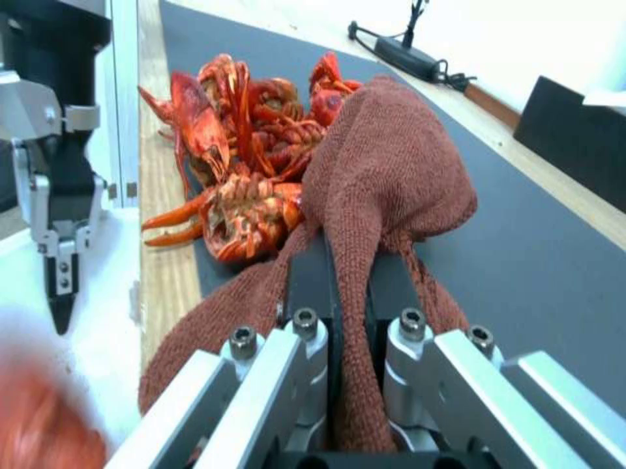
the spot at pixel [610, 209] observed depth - 42.8 cm
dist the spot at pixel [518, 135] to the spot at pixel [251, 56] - 45.8 cm
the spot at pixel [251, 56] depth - 38.2 cm
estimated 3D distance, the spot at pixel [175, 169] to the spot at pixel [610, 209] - 54.2 cm
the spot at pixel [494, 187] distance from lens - 33.4 cm
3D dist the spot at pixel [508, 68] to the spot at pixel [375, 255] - 71.1 cm
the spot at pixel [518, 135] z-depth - 54.1 cm
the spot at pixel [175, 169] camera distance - 19.5 cm
